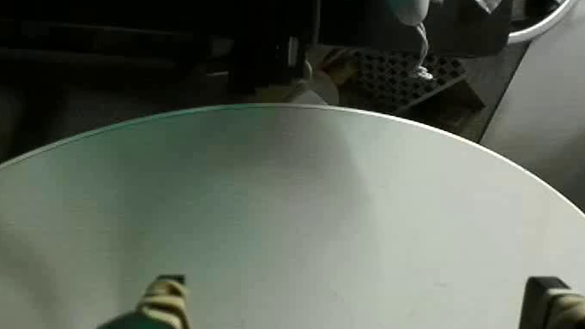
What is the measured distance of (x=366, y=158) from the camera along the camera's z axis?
18.62 inches

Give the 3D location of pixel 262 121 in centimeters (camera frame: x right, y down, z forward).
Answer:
(-2.2, -3.0, 44.8)

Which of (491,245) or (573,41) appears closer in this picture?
(491,245)

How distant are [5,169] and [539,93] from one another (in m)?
1.444

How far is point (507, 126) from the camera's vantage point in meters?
1.612

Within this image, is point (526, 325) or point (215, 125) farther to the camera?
point (215, 125)

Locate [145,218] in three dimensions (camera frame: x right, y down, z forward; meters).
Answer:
(-0.102, 0.037, 0.429)

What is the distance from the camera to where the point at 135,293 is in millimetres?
432

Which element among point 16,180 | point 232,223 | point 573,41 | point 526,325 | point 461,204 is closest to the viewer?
point 526,325

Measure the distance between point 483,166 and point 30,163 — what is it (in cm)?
33.3

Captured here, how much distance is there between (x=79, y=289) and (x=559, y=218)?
38.0 centimetres

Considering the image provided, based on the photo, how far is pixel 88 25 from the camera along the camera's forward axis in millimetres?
399

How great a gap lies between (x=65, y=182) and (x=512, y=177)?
33.7 cm

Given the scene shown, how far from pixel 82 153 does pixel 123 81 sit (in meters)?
0.937

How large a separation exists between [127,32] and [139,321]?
32.5 cm

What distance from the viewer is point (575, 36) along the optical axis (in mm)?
1637

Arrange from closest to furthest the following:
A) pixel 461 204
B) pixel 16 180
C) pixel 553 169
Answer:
pixel 16 180, pixel 461 204, pixel 553 169

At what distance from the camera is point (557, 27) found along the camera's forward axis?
1.697 metres

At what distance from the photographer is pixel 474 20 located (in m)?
0.489

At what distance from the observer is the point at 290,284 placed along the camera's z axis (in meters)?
0.465

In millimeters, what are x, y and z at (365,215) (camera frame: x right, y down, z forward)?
(54, 39, 477)

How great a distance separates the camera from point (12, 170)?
400mm
